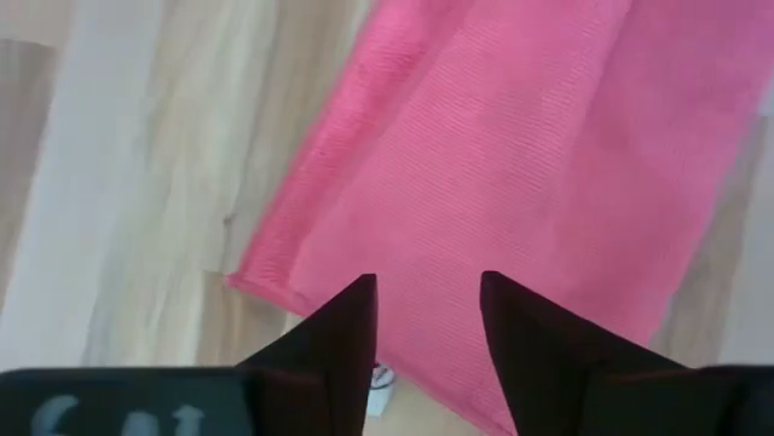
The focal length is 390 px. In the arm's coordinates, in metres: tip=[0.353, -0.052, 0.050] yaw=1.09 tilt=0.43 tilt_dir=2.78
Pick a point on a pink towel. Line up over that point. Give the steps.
Pink towel: at (520, 149)
Going straight down, the gripper lands at: (422, 277)
Offset right in the picture ≈ 0.041 m
Offset up in the picture ≈ 0.053 m
Picture right, in the arm's axes = (cos(yaw), sin(yaw)) = (cos(1.09), sin(1.09)) = (0.462, 0.887)
Picture up, in the arm's axes = (-sin(yaw), cos(yaw)) = (-0.887, 0.462)
Move = offset right × picture right + offset up × picture up = 0.041 × (0.462, 0.887) + 0.053 × (-0.887, 0.462) = (-0.028, 0.061) m
Goal = tip + move = (0.353, -0.052) + (-0.028, 0.061) = (0.325, 0.009) m
Length of the move = √((-0.028)² + 0.061²) = 0.067 m
Lined up before the move (within 0.02 m)? 0.067 ≥ 0.02, so no
